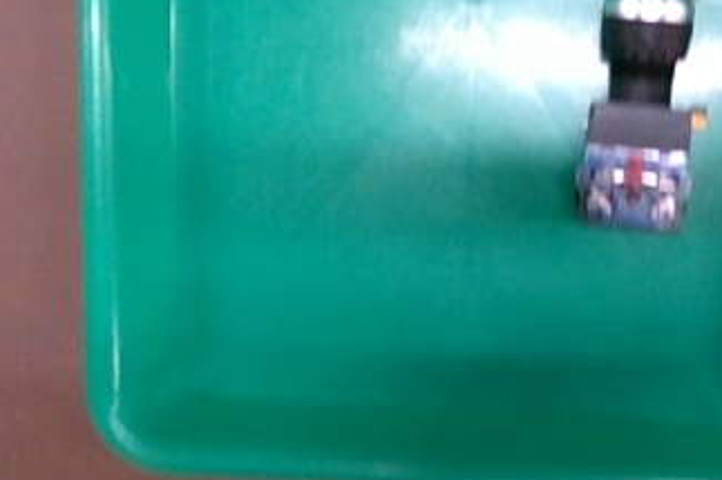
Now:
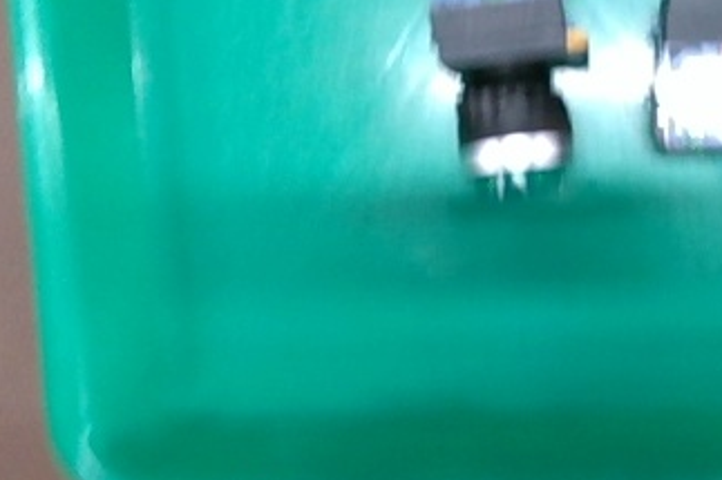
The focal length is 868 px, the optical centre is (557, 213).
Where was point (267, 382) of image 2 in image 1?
[258, 368]
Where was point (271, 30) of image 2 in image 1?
[283, 92]
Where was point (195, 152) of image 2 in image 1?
[215, 183]
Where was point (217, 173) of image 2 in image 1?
[231, 201]
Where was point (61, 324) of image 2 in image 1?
[102, 314]
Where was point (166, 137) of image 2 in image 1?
[192, 169]
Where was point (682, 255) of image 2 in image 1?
[593, 298]
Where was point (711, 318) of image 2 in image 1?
[612, 348]
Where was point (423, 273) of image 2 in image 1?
[389, 294]
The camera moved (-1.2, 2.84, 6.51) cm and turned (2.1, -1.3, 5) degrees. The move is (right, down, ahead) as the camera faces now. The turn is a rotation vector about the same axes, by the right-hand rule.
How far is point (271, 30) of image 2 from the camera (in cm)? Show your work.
Match in image 1: (283, 92)
Lens distortion: small
With the camera's turn undone = (283, 92) rotated by (-2.1, 1.3, -5) degrees = (298, 148)
Shift in y = 148 - 30 = 118 px
Pixels from centre = 148 - 213 = -65 px
Depth = (focal length * move down - pixels from centre * move ahead) / shift = (868 * 2.84 - (-65) * 6.51) / 118 = (2465.12 - (-423.15)) / 118 = 2888.27 / 118 = 24.5 cm
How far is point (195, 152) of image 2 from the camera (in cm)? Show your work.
Match in image 1: (215, 183)
Lens distortion: small
With the camera's turn undone = (215, 183) rotated by (-2.1, 1.3, -5) degrees = (238, 244)
Shift in y = 244 - 152 = 92 px
Pixels from centre = 244 - 213 = 31 px
Depth = (focal length * move down - pixels from centre * move ahead) / shift = (868 * 2.84 - 31 * 6.51) / 92 = (2465.12 - 201.81) / 92 = 2263.31 / 92 = 24.6 cm
